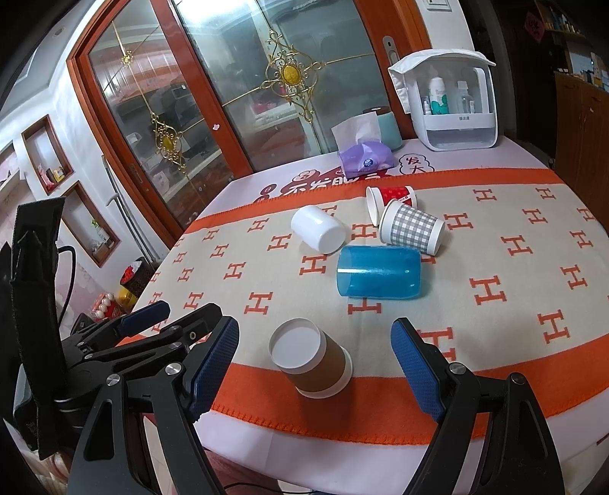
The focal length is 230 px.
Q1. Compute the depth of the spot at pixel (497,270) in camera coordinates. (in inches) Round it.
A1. 10 inches.

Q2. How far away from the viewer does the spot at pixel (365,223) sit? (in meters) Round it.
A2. 0.44 meters.

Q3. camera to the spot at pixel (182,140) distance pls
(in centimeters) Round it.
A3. 89 centimeters.

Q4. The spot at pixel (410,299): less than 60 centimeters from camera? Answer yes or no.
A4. Yes.

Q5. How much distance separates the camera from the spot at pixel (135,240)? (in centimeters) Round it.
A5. 125 centimeters.

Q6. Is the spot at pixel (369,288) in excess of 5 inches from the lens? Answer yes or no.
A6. Yes.

